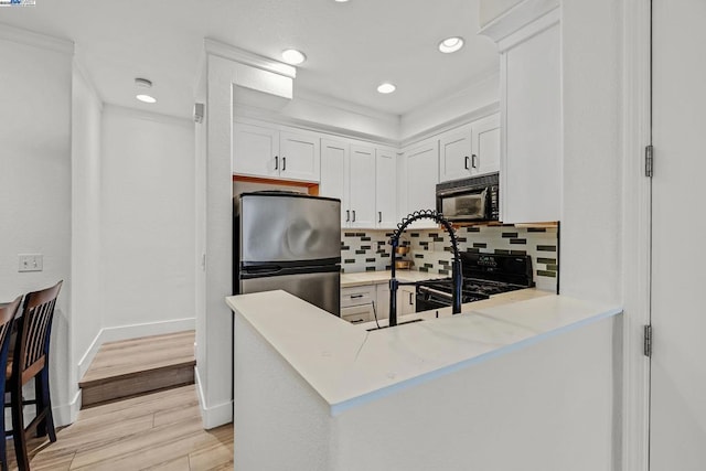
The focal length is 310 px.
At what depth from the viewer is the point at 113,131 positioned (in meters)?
3.16

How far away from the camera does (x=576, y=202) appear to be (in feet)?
3.84

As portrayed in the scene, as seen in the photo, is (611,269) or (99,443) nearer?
(611,269)

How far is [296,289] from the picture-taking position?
2.34 m

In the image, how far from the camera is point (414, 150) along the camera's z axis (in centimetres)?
339

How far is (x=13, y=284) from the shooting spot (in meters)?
1.99

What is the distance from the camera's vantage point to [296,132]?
2869mm

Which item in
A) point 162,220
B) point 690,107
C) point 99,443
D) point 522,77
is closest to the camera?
point 690,107

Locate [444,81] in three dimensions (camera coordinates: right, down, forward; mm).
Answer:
(777, -1319, 2664)

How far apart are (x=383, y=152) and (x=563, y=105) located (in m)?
2.35

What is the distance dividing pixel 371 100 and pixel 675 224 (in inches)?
103

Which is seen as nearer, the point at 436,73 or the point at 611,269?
the point at 611,269

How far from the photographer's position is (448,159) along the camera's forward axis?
296 centimetres

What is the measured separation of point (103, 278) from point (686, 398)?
4.19 metres

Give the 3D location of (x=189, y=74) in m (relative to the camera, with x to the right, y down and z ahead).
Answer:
(-1.29, -1.27, 2.46)

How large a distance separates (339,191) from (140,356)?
7.85ft

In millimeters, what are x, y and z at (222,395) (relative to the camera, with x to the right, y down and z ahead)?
(-912, 1115, 2176)

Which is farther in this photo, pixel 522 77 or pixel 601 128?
pixel 522 77

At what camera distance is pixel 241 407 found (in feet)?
4.03

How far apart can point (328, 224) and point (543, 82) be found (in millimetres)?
1646

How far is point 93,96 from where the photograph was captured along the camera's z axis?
9.02ft

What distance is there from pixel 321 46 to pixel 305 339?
2.06m

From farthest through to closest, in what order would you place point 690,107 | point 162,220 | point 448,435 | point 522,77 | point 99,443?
point 162,220, point 99,443, point 522,77, point 690,107, point 448,435
